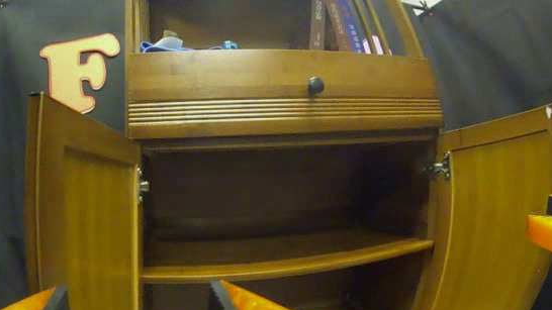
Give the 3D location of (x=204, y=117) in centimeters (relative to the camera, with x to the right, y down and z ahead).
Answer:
(-10.1, -6.1, 45.0)

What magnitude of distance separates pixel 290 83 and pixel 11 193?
94.4cm

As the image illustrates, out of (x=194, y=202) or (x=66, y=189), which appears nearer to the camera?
(x=66, y=189)

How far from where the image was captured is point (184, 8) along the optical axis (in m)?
0.928

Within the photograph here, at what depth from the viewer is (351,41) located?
30.16 inches

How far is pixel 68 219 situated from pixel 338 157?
0.803 meters

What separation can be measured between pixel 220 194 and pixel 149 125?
0.424 meters

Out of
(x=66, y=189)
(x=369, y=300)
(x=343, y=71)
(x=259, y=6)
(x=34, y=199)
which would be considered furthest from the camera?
(x=259, y=6)

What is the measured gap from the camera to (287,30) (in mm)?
989

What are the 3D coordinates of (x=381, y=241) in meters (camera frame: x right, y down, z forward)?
(0.246, 0.204, 0.663)

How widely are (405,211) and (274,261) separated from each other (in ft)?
1.120

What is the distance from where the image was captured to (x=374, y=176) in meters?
0.840

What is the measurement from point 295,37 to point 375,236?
69.2 centimetres

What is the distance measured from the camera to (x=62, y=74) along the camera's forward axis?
84.4 cm

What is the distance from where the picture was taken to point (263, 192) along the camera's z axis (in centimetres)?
85.0

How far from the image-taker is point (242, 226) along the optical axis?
826 millimetres

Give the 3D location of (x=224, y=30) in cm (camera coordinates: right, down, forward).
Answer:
(-13.5, -44.1, 94.7)

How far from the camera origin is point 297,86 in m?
0.496

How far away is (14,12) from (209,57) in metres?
1.025

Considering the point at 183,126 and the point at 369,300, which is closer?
the point at 183,126

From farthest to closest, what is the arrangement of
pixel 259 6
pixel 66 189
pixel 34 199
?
pixel 259 6, pixel 66 189, pixel 34 199

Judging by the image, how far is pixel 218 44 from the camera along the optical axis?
0.936 metres

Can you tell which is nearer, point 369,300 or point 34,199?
point 34,199
